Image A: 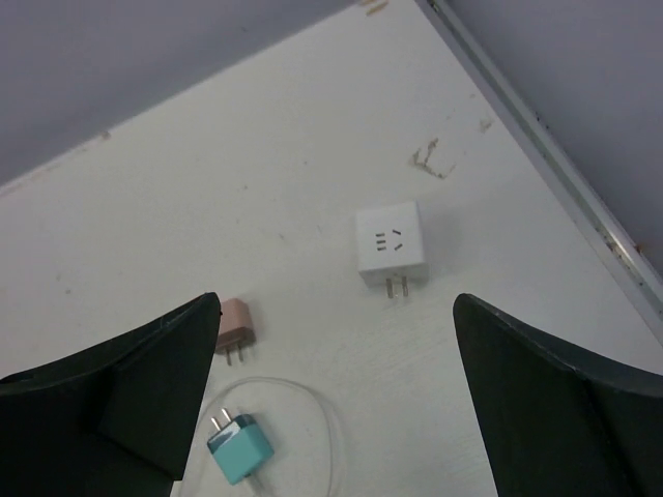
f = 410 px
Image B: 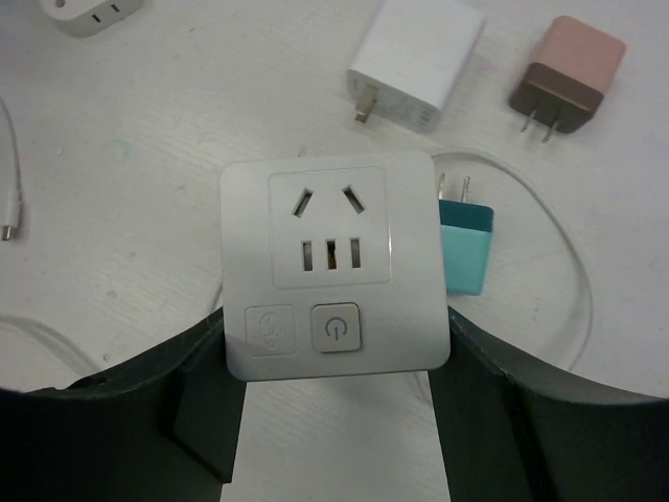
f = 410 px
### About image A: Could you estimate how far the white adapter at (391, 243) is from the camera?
0.343 m

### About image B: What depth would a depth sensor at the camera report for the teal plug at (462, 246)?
0.200 m

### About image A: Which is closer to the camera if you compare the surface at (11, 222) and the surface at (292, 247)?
the surface at (292, 247)

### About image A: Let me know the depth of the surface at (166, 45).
0.520 m

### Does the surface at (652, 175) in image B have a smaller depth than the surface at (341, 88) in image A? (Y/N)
Y

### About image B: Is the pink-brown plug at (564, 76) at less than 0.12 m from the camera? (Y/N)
N

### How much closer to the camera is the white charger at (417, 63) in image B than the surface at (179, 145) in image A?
0.311 m

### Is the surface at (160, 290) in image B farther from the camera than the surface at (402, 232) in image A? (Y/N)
N

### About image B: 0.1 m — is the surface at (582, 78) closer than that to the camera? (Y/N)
N

